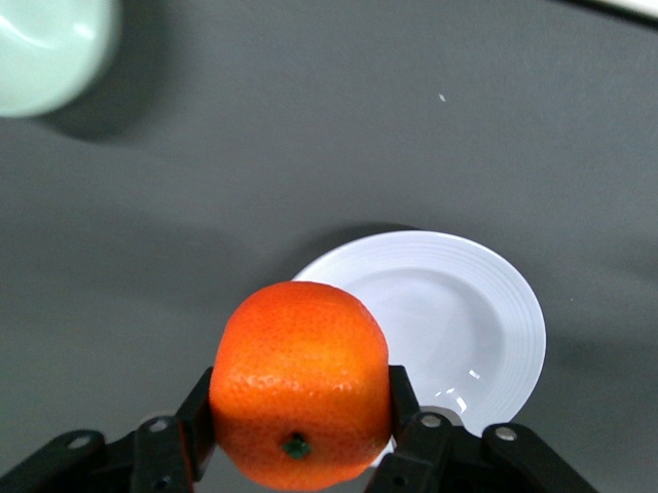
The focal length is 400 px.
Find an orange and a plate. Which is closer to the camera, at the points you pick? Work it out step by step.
Orange: at (299, 396), depth ≈ 12.0 cm
Plate: at (451, 319), depth ≈ 32.2 cm
Comparison: 12.0 < 32.2
Answer: orange
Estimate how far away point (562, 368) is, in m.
0.354
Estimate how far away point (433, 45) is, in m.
0.263
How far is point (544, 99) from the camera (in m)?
0.275
